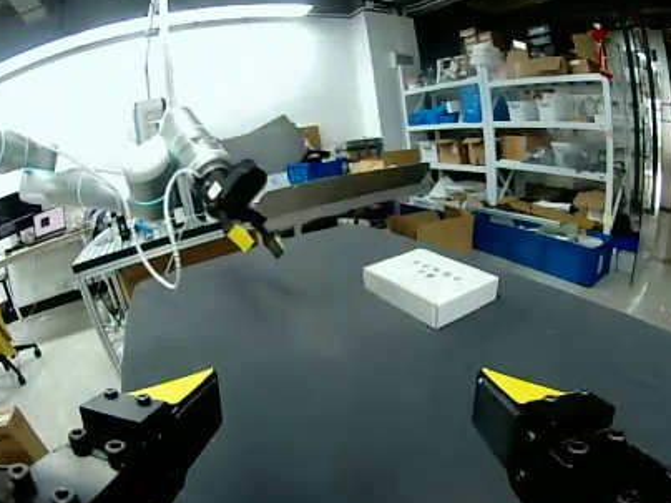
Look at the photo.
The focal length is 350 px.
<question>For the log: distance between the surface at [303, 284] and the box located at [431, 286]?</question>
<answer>0.27 m</answer>
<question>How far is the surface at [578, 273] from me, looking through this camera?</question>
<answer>1.90 m</answer>
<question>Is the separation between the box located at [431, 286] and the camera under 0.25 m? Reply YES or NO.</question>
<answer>NO</answer>
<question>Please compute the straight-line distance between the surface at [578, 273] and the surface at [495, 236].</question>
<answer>0.77 m</answer>
